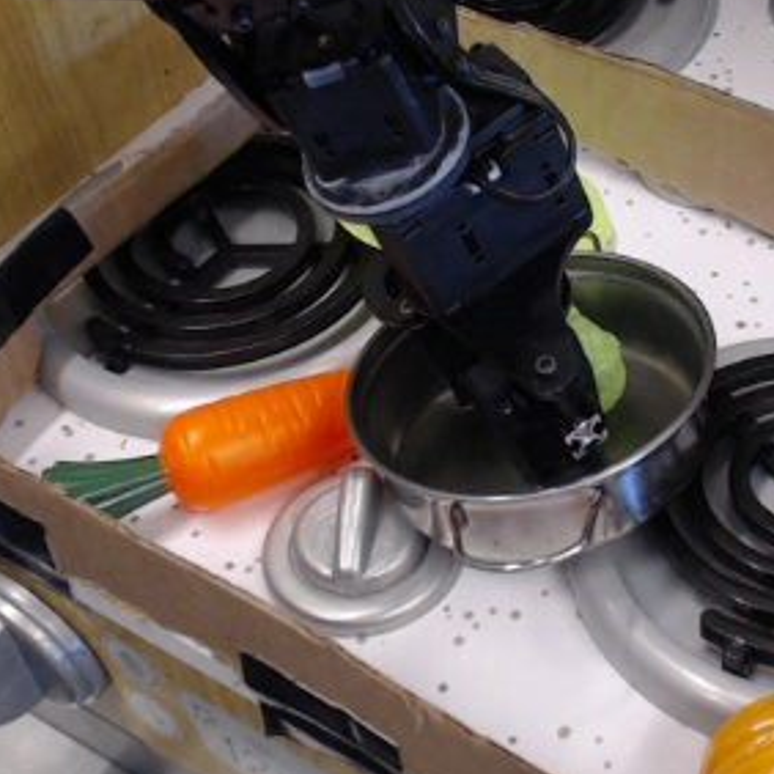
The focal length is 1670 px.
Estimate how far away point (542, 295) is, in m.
0.390
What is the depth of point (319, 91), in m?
0.341
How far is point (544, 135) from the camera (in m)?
0.375
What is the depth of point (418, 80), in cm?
35.4
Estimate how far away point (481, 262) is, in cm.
38.8
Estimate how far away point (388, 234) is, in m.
0.369
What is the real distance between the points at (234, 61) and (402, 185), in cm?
4.4
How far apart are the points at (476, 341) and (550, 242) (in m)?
0.030
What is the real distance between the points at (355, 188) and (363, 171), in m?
0.005
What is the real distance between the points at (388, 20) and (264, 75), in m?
0.028
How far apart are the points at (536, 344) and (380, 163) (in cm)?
5.6
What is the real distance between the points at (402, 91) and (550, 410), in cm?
8.9
